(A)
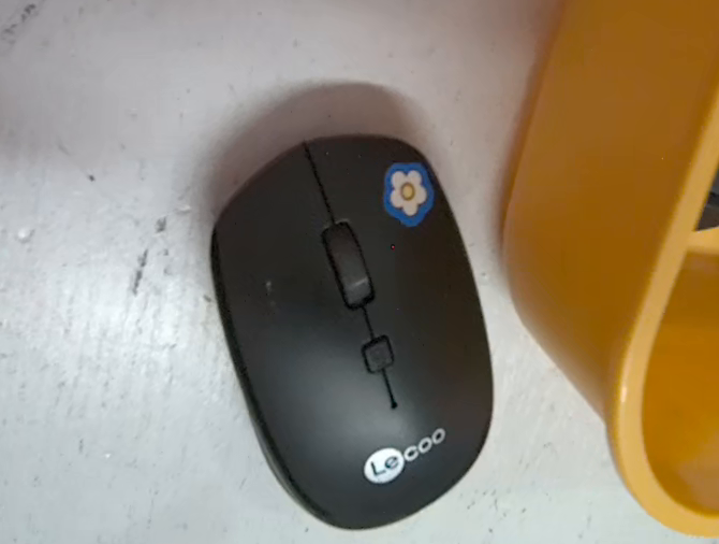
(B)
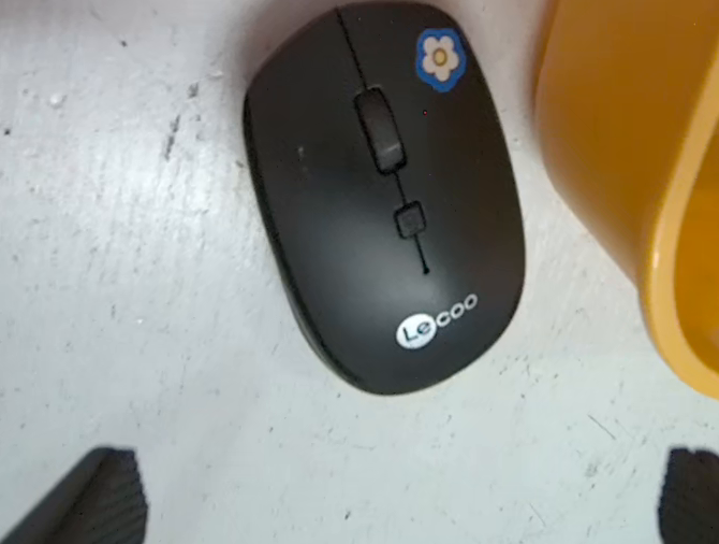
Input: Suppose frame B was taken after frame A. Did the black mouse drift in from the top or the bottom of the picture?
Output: The bottom.
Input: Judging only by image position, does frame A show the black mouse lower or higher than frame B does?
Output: Lower.
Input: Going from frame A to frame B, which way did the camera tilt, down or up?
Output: Down.
